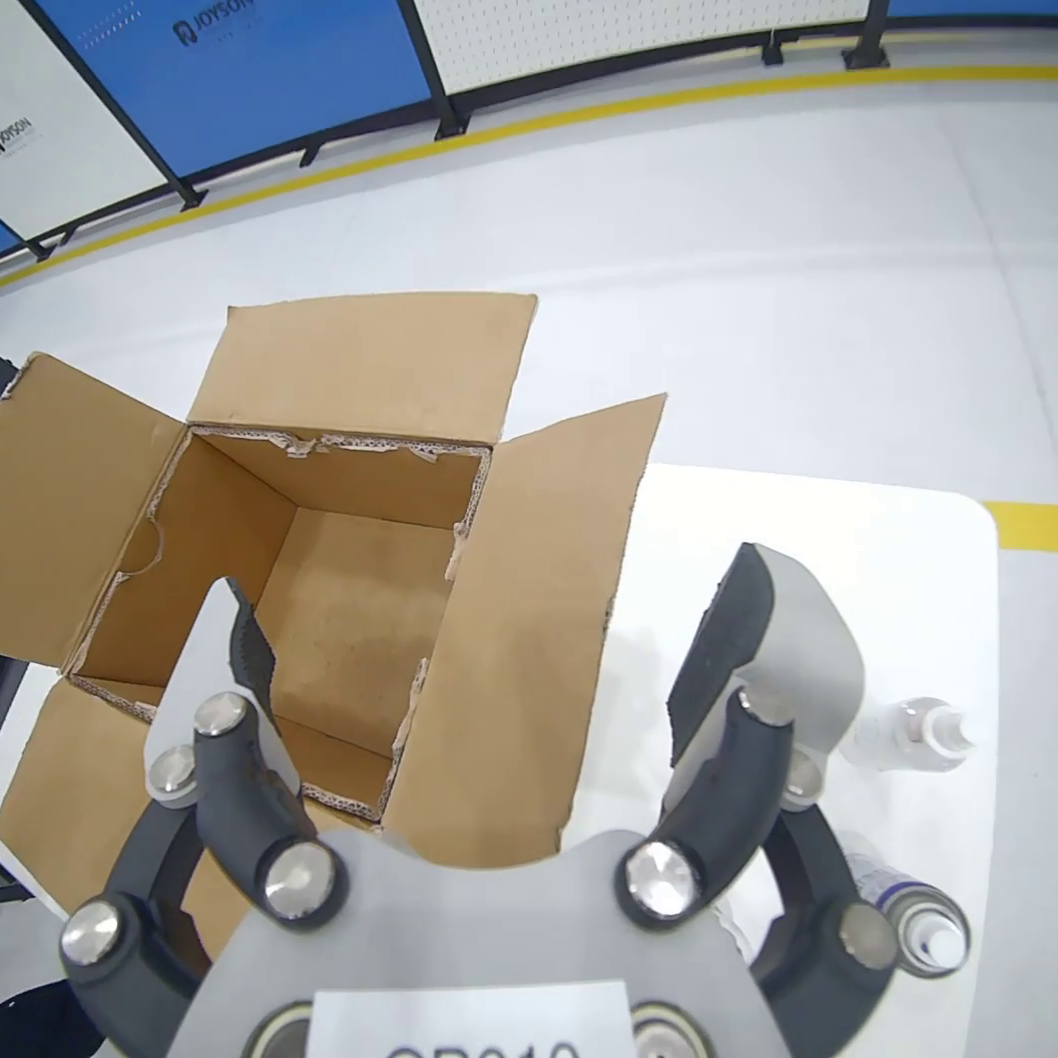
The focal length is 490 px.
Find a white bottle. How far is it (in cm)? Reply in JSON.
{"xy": [921, 732], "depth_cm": 23.7}
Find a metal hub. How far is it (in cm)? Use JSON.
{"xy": [92, 927], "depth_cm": 6.2}
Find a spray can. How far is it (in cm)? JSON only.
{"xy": [934, 938], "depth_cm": 20.7}
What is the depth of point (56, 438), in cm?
35.3
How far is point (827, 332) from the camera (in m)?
1.082
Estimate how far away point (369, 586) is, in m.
0.476
